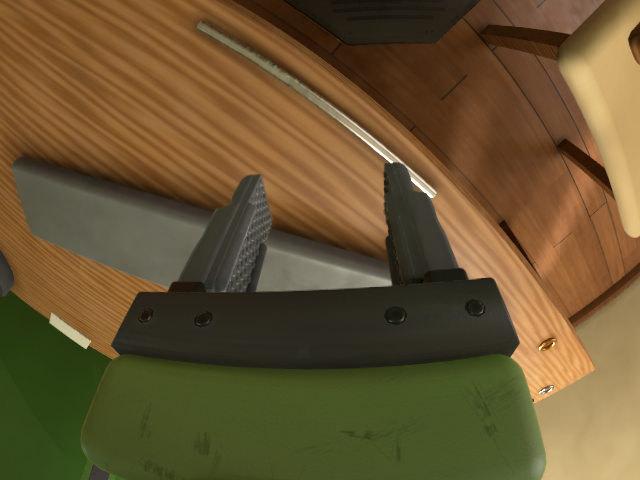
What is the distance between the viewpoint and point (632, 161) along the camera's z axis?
421mm

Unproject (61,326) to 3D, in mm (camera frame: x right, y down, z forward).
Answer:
(-675, 226, 575)

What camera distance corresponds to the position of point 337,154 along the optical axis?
11.09 inches

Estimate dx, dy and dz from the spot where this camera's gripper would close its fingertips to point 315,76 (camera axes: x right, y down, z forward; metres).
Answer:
(-0.006, -0.116, 0.084)

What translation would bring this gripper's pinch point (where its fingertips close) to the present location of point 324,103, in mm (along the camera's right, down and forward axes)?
(2, -93, 92)

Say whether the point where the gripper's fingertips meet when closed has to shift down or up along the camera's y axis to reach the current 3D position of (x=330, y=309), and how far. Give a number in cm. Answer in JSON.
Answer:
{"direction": "down", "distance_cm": 3.9}

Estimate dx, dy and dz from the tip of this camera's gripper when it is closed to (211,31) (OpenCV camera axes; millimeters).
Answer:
(-93, -150, 52)

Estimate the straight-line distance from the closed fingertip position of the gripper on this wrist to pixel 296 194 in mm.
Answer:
164

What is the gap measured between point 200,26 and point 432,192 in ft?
0.876

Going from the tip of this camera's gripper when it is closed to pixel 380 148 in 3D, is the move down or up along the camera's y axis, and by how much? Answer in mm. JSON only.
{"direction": "up", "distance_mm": 59}

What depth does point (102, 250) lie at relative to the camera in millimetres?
345

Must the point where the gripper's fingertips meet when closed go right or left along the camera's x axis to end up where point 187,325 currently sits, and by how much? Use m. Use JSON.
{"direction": "left", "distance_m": 0.033}

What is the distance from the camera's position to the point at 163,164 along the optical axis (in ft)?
0.966

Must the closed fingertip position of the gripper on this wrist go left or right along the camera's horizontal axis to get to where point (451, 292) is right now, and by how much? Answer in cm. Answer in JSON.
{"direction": "right", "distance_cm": 2.7}

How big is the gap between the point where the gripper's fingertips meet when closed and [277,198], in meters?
0.172

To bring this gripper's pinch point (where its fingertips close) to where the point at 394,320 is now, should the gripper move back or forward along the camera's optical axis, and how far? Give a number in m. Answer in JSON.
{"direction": "back", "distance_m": 0.092}

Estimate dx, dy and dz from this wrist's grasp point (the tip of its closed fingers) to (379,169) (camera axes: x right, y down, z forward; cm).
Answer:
(5.6, -4.5, 13.7)

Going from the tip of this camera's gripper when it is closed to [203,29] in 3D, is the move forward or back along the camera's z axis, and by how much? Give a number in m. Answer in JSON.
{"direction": "forward", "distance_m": 0.050}
